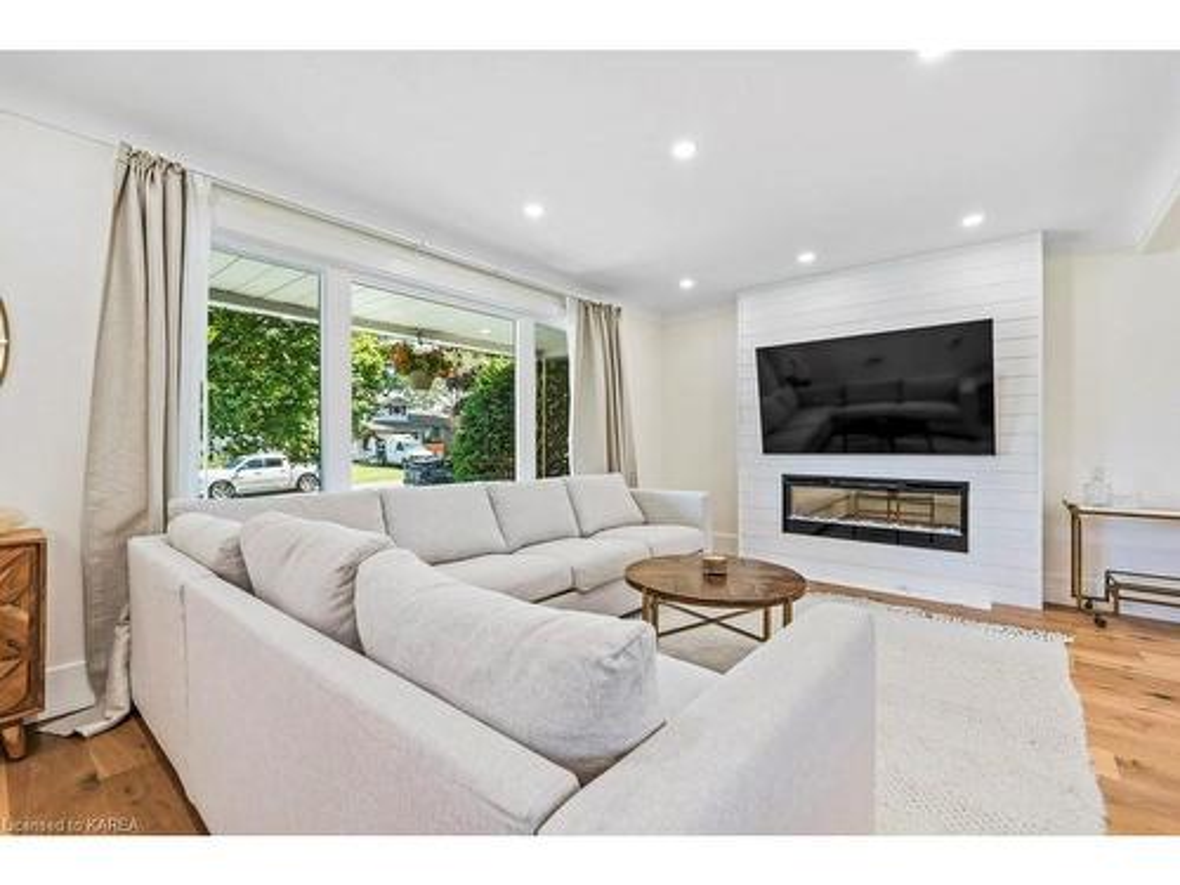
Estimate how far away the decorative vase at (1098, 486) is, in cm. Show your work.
Opposite edges: (1098, 466), (1098, 506)
Actual span ≈ 24.9 cm
Span in pixels = 506 − 466 = 40 px
Focal length ≈ 530 px
Depth = focal length × actual span ÷ span in pixels = 530 × 24.9 ÷ 40 = 329.9 cm
